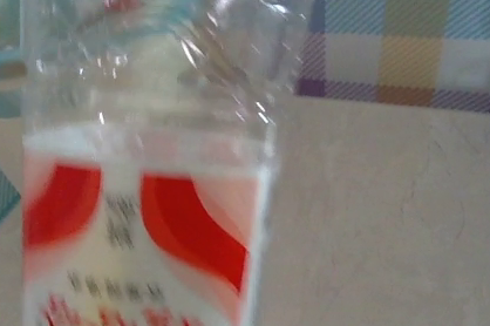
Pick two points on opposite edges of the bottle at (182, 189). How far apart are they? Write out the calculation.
Physical size ≈ 5.3 cm
Edges: (24, 189), (271, 189)
Apparent size = 271 - 24 = 247 px
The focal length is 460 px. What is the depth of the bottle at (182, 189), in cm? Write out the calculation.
Depth = focal length × physical size / apparent size = 460 × 5.3 / 247 = 9.9 cm
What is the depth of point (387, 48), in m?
0.718
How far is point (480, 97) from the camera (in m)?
0.716
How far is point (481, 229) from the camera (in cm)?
52.0
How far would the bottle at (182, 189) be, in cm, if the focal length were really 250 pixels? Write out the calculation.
Depth = focal length × physical size / apparent size = 250 × 5.3 / 247 = 5.4 cm
